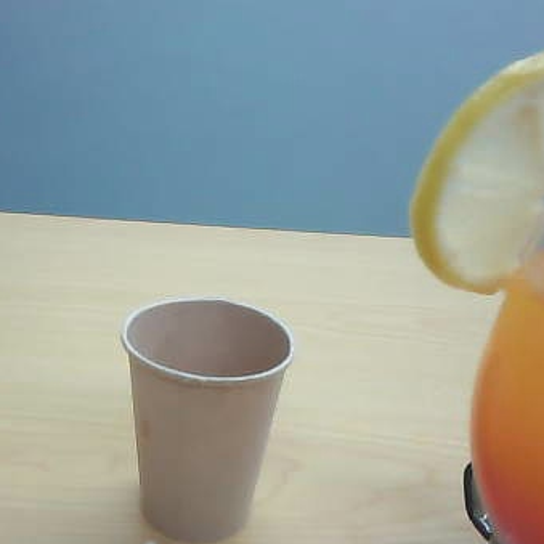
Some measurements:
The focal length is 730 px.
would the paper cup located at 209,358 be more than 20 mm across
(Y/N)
Y

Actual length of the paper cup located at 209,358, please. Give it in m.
roughly 0.111 m

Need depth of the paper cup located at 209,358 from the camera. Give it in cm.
roughly 35.0 cm

